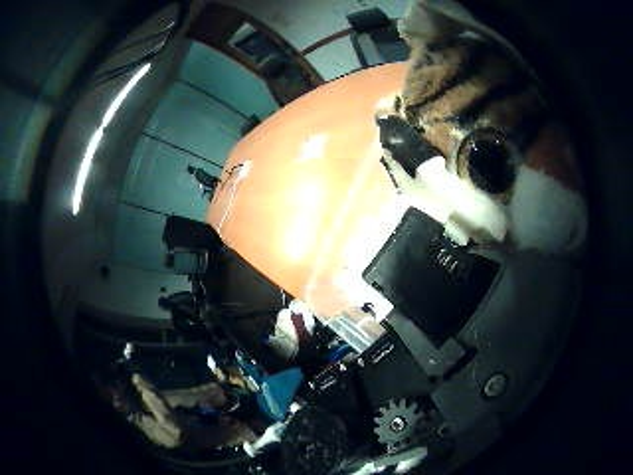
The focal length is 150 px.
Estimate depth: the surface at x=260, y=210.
Approximately 887 mm.
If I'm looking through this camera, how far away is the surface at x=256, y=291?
Approximately 2160 mm.
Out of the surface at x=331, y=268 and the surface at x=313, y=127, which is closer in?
The surface at x=331, y=268.
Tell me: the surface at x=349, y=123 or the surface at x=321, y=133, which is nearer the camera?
The surface at x=349, y=123.
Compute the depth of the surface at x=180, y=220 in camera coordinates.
Approximately 2320 mm.
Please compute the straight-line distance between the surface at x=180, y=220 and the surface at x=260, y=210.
Approximately 2726 mm.
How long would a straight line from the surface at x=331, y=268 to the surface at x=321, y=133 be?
Approximately 721 mm.
